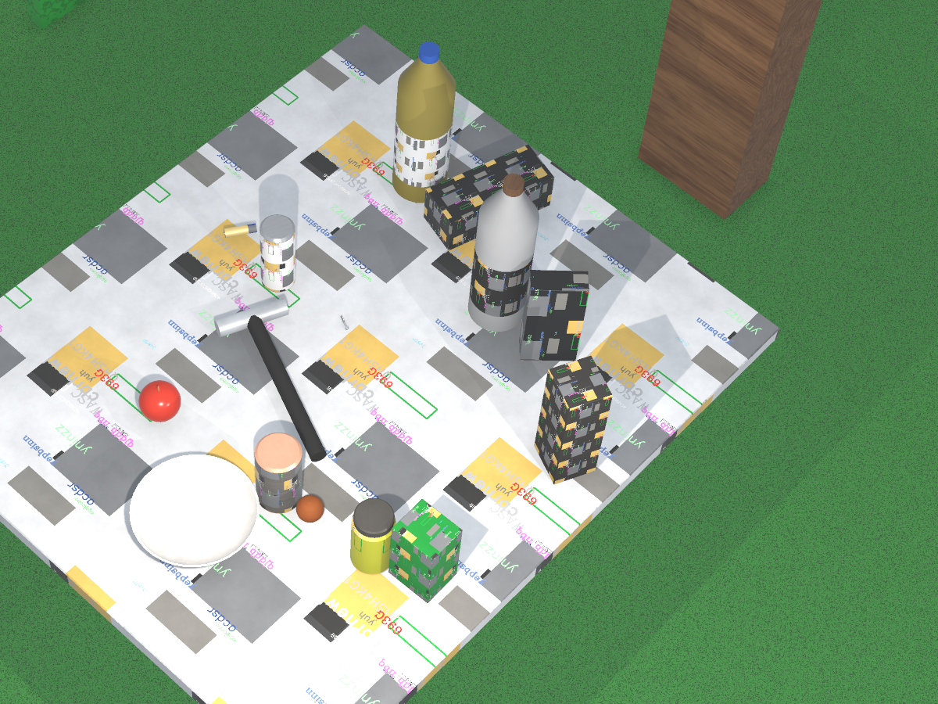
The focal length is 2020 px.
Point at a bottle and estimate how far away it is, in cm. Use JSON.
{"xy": [503, 256], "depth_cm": 293.8}
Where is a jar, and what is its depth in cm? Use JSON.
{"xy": [371, 536], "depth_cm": 275.6}
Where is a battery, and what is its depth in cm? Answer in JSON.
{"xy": [240, 230], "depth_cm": 315.4}
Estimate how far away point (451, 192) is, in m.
3.150
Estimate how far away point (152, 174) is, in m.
4.390
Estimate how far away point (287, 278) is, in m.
3.082
